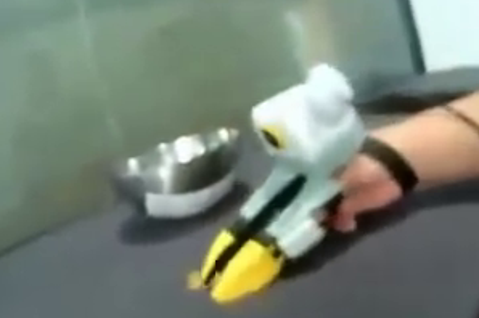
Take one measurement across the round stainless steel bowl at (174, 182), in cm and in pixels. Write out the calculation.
Actual span ≈ 15.7 cm
Edge pixels: (122, 197), (237, 159)
Apparent span = √((237 − 122)² + (197 − 159)²) = 121 px
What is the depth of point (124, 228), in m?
0.496
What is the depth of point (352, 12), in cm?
113.1
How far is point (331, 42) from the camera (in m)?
1.079
